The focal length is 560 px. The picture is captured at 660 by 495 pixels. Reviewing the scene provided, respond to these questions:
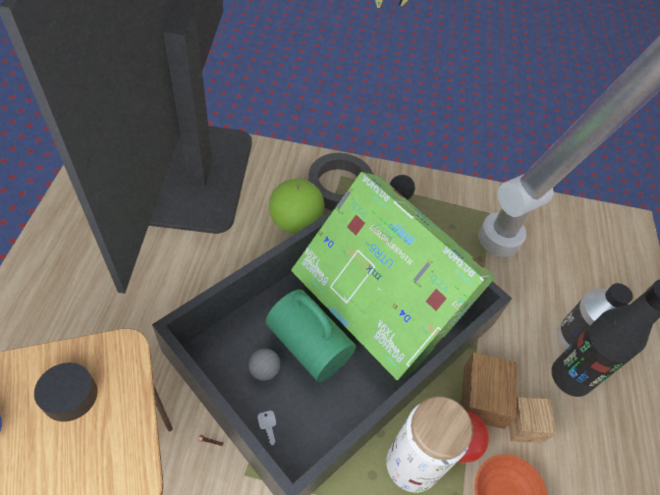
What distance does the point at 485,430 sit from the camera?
0.663 m

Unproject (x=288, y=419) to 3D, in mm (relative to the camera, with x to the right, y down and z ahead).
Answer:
(-51, 213, 697)

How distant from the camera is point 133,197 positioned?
645 millimetres

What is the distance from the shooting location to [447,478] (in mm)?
674

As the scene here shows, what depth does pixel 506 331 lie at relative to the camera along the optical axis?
2.629 ft

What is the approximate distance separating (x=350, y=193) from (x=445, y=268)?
161 millimetres

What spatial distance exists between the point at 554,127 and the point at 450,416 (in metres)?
1.976

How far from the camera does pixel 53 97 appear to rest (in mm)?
438

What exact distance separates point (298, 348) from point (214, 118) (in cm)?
156.6

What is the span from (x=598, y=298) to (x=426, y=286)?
0.239 meters

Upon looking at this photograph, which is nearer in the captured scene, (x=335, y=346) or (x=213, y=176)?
(x=335, y=346)

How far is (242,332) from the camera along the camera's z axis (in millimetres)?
760

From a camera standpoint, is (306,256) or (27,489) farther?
(306,256)

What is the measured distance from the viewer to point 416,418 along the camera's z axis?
0.561m

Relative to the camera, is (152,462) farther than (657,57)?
No

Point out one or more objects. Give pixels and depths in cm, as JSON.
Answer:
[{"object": "block", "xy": [490, 389], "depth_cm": 69.8}, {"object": "bottle", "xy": [612, 340], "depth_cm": 64.0}, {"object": "monitor", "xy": [132, 115], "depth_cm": 61.0}, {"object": "cap", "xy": [66, 392], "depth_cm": 44.4}]

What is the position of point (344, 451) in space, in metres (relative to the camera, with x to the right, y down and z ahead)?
(0.016, 0.221, 0.610)

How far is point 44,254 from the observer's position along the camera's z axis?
80.9 cm
